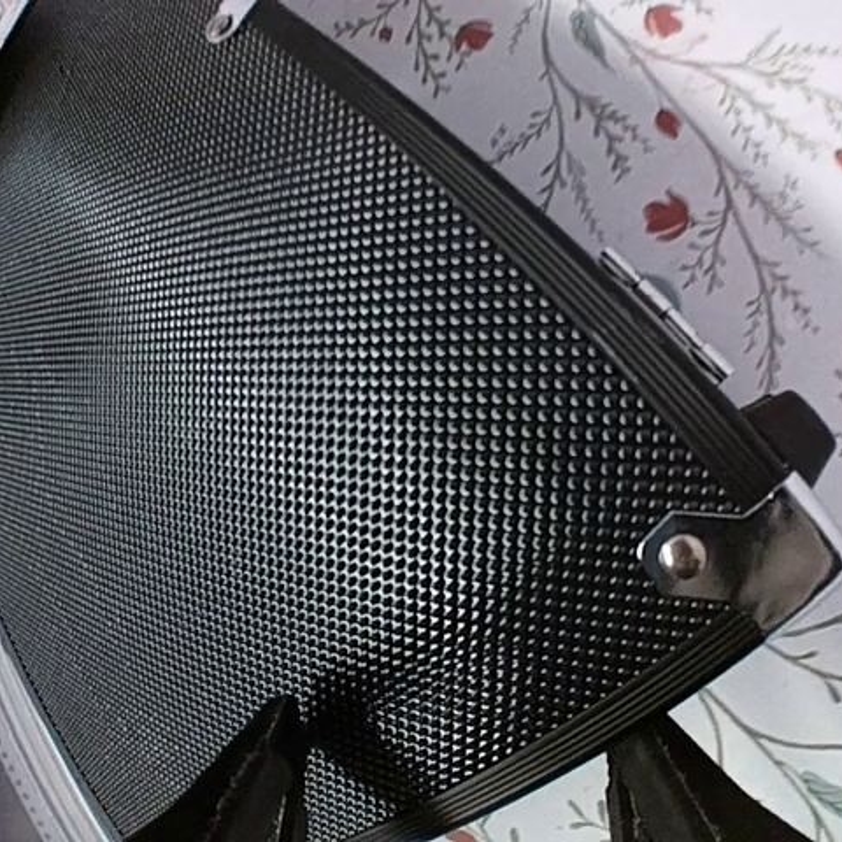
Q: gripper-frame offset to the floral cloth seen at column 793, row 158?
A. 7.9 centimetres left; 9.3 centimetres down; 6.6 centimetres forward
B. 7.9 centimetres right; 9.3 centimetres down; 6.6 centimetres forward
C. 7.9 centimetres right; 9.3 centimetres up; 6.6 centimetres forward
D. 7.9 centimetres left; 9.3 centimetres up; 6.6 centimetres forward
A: C
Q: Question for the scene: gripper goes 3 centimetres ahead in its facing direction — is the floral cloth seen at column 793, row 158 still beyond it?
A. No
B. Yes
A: B
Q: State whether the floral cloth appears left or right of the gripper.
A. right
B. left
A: A
